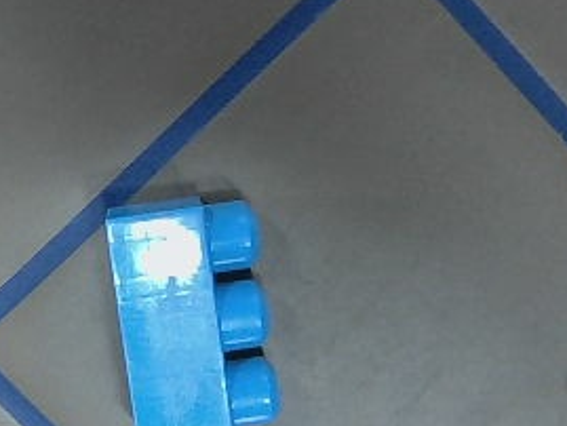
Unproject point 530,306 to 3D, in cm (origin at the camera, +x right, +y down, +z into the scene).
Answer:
(9.9, 3.8, 41.6)

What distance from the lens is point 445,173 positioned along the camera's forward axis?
40.4 cm

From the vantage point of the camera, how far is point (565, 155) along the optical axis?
16.11 inches

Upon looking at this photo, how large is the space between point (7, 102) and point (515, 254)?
0.700 feet

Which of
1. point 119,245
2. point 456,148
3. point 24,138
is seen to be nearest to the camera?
point 119,245

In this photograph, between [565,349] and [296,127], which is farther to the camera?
[565,349]

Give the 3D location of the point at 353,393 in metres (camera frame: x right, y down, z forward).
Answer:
(0.028, 0.074, 0.411)

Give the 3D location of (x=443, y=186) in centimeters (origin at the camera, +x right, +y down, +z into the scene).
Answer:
(6.3, -1.1, 40.4)

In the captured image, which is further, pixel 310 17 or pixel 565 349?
pixel 565 349

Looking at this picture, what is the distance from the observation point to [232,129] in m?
0.389

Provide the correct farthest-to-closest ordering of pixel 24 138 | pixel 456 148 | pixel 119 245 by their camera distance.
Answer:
pixel 456 148 → pixel 24 138 → pixel 119 245

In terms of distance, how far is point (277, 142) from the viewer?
39.2 cm

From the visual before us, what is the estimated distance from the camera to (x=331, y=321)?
40.5 cm

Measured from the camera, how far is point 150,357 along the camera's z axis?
0.361 m

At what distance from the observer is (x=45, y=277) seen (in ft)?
1.268

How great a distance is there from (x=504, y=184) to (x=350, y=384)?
0.335 ft

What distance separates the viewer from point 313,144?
1.294 feet

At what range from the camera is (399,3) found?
392 millimetres

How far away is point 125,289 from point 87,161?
5.9cm

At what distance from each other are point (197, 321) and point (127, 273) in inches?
1.25

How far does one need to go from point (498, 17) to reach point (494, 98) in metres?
0.031

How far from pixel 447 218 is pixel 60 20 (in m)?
0.174
